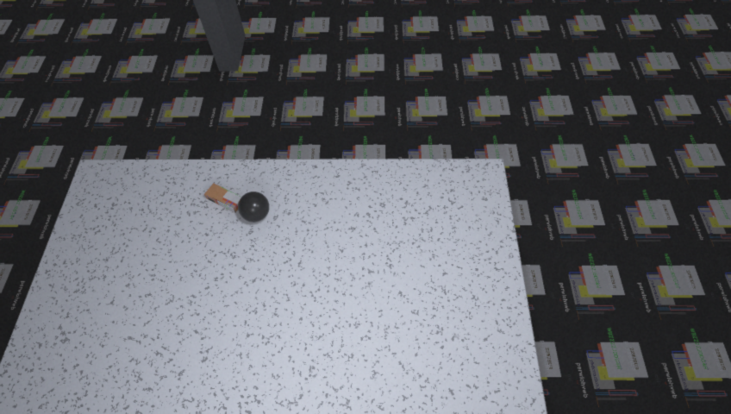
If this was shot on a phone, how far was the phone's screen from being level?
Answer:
about 31°
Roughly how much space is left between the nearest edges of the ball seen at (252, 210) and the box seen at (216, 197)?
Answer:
about 0.013 m
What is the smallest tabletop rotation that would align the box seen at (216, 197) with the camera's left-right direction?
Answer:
about 28°
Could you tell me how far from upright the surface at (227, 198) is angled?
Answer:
about 89°
